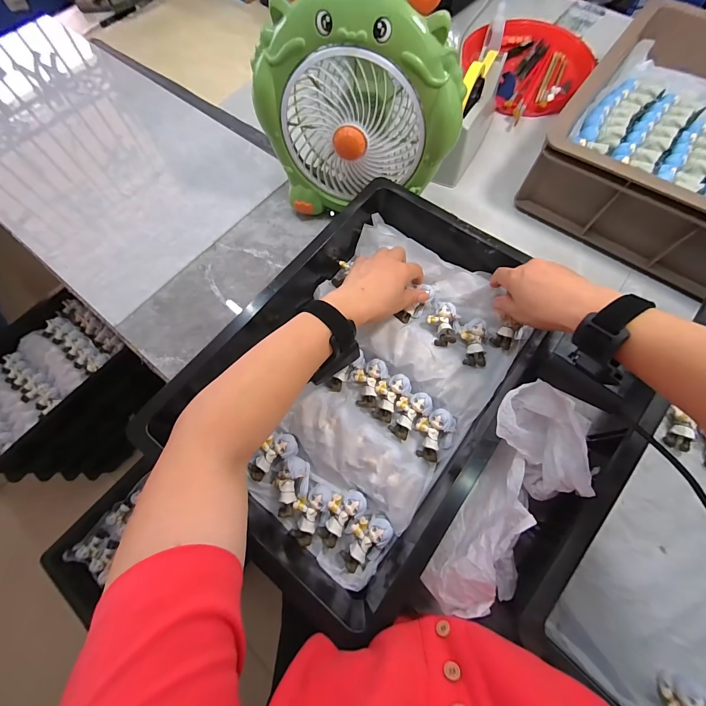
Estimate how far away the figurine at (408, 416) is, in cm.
39.3
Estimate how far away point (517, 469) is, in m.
0.27
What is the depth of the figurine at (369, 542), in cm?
34.7
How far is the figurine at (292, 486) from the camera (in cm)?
36.6
